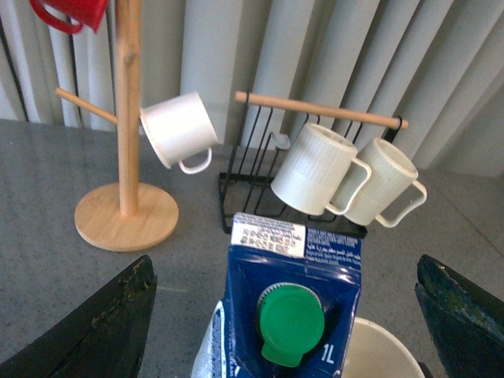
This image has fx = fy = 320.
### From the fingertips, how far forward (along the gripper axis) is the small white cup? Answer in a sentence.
The small white cup is 9.8 inches ahead.

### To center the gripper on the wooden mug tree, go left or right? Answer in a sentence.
I'm going with left.

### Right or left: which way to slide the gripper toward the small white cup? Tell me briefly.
From what I can see, left.

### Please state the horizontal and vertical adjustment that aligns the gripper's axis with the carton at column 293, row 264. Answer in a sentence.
Shift it 0.4 inches right and 1.4 inches down.

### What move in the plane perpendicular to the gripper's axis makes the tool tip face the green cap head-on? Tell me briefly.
0.4 inches right and 2.1 inches down.

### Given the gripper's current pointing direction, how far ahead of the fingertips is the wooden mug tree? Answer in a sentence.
It's 10.2 inches.

